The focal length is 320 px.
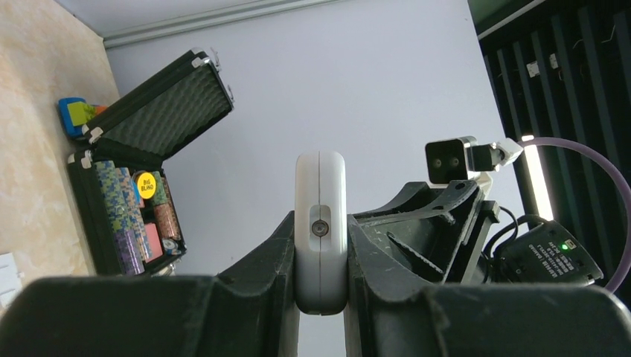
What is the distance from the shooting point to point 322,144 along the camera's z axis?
0.826 metres

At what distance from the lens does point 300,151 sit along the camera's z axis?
0.817 meters

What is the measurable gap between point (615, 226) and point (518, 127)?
0.840 metres

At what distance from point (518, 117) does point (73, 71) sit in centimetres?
255.7

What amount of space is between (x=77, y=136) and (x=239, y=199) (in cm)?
38.1

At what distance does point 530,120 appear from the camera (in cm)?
221.9

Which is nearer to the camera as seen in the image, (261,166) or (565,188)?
(261,166)

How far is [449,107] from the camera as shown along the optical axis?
0.883 m

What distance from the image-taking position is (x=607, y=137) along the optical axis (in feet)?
5.612

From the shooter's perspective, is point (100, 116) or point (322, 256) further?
point (100, 116)

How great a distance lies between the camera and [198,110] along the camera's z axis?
620 millimetres

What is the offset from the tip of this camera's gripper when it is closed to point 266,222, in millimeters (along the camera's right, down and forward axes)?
(-136, 89, 652)

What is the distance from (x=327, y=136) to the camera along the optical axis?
0.828 metres

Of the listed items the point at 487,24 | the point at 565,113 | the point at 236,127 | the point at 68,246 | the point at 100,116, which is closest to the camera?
the point at 68,246

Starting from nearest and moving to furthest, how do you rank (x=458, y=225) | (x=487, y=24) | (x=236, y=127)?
(x=458, y=225) → (x=236, y=127) → (x=487, y=24)

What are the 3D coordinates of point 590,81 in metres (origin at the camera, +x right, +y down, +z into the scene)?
(1.512, -0.544, 1.780)

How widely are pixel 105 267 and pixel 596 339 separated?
0.538 m

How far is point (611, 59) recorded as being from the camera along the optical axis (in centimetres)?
165.8

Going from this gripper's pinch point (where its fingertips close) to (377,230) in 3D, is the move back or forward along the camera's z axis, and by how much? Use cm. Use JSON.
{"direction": "forward", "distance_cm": 5.8}

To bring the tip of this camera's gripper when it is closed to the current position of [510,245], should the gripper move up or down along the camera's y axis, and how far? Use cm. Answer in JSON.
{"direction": "down", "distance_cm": 3.9}

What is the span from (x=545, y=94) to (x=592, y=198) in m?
0.682

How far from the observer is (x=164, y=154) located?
0.717 m

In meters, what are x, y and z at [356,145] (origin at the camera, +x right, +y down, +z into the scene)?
(0.092, -0.086, 0.840)

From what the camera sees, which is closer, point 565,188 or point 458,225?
point 458,225

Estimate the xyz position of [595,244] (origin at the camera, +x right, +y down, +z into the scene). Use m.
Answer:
(1.706, 0.408, 1.971)

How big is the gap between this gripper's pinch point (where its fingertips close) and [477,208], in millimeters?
153

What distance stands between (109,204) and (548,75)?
7.741ft
